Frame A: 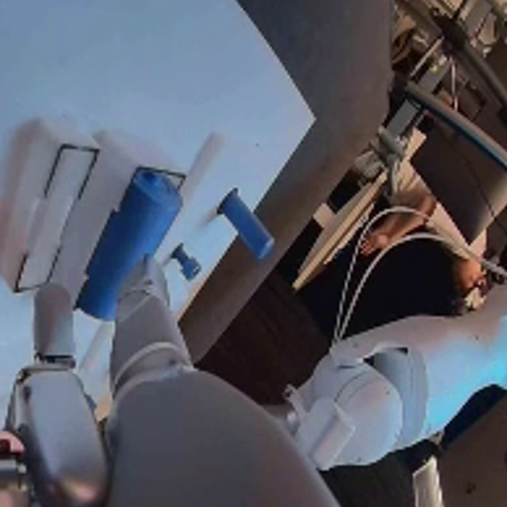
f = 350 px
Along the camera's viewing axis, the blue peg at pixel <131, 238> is 0.142 m out.
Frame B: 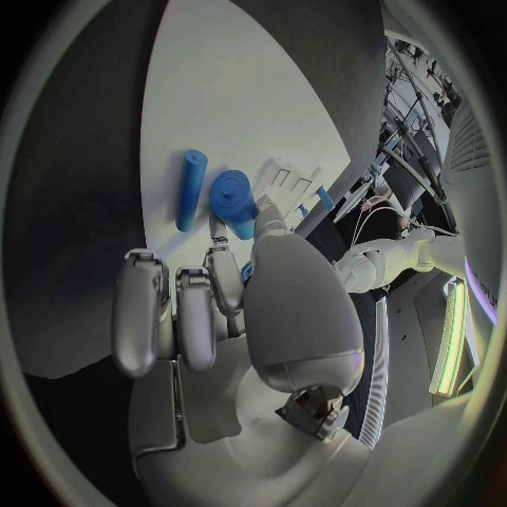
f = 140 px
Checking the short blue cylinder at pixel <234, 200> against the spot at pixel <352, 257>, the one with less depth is the short blue cylinder at pixel <234, 200>.
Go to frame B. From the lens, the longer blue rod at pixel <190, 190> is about 0.081 m away.
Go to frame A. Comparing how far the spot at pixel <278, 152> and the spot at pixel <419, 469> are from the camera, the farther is the spot at pixel <419, 469>.
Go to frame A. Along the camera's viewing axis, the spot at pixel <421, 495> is 2.710 m out.
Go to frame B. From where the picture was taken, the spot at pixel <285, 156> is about 0.134 m away.
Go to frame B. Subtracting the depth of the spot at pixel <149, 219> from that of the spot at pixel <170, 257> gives 0.051 m.
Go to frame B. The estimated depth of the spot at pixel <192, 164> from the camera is 0.069 m.
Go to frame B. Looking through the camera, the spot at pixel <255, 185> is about 0.143 m away.
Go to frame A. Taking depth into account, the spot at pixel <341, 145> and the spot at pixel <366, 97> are 0.073 m apart.
